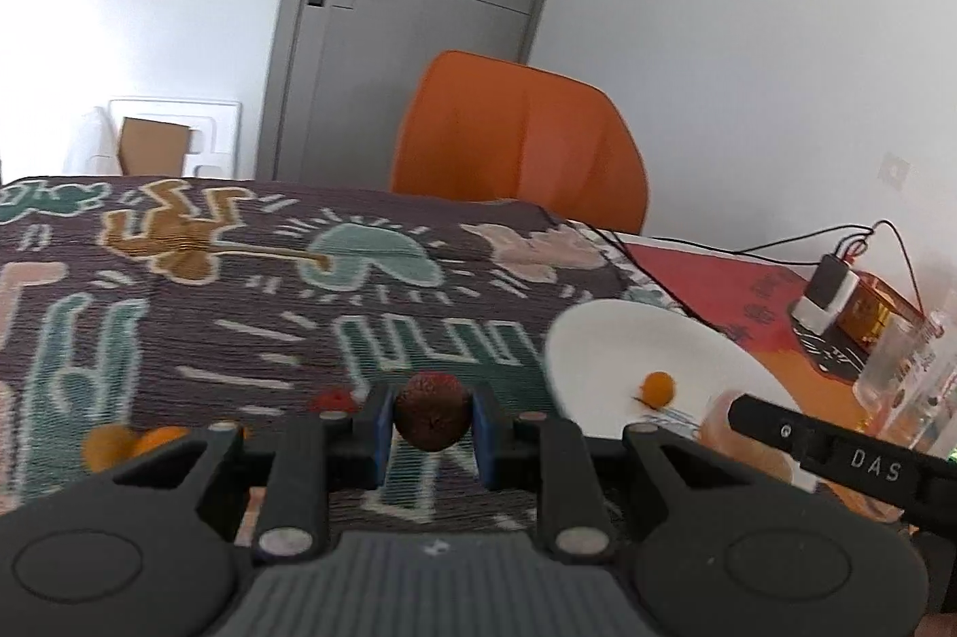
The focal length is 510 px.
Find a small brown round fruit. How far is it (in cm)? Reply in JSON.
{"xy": [434, 403], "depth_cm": 13.3}
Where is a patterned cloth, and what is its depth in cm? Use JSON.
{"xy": [64, 308], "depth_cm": 25.9}
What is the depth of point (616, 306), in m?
0.359
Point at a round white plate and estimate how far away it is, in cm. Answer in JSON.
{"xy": [604, 346], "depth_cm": 34.0}
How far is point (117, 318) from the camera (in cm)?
26.5
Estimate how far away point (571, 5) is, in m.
1.465
